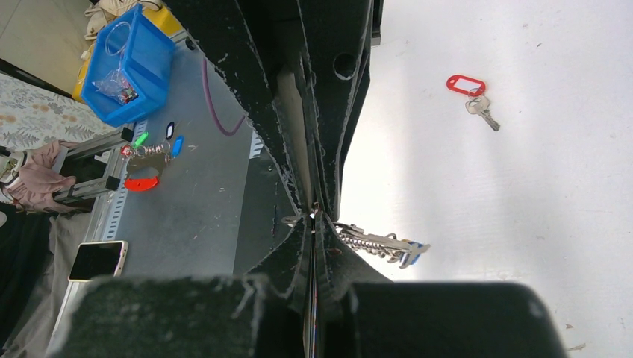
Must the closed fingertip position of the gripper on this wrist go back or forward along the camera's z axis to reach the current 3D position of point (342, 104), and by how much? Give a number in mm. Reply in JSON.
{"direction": "back", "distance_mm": 31}

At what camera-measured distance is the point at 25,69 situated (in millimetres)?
1959

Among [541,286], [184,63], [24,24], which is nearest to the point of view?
[541,286]

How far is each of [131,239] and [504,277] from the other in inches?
24.50

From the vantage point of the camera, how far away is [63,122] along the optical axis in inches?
81.42

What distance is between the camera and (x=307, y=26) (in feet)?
0.318

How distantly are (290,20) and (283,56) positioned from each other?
1.3 cm

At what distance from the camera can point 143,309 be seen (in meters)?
0.031

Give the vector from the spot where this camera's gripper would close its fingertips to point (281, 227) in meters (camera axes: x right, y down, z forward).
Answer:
(-0.050, 0.047, 0.307)

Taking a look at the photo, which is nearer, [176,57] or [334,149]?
[334,149]

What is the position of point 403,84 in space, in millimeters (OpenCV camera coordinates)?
(120, -135, 447)

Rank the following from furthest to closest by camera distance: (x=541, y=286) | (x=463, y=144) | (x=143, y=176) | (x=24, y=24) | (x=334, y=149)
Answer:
1. (x=24, y=24)
2. (x=143, y=176)
3. (x=463, y=144)
4. (x=541, y=286)
5. (x=334, y=149)

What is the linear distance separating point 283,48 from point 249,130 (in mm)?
472

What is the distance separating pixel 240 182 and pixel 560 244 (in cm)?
42.5

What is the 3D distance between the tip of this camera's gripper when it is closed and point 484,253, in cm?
25.1

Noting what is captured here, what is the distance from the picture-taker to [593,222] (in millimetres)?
292

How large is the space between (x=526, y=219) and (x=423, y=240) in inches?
4.03

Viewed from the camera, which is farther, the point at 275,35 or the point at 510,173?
the point at 510,173

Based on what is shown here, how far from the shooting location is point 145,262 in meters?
0.574

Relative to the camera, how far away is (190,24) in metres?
0.095

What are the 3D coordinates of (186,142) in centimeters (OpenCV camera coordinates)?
(-26.3, -8.0, 64.6)

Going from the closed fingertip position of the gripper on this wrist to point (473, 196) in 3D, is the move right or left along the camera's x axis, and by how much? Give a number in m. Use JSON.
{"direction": "right", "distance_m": 0.172}

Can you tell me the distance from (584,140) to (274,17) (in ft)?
1.167

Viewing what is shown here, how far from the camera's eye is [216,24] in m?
0.095

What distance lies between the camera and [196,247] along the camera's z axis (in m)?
0.524

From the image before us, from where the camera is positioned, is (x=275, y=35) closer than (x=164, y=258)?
Yes

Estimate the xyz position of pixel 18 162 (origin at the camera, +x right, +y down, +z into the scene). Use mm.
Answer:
(-734, -46, 784)
